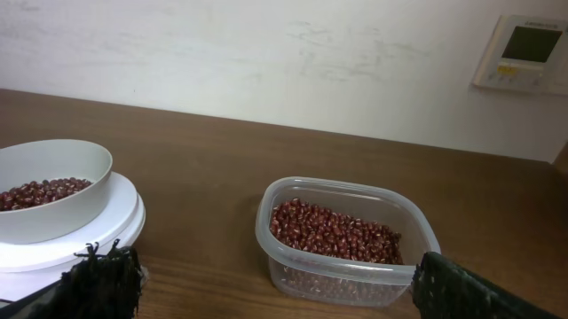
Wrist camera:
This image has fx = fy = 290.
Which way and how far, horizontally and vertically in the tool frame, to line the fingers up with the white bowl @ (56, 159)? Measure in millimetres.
Left 245 millimetres, then down 57 millimetres
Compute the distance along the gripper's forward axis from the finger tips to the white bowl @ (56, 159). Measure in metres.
About 0.207 metres
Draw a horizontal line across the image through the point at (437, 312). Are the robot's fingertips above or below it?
Above
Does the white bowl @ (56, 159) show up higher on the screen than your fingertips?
Yes
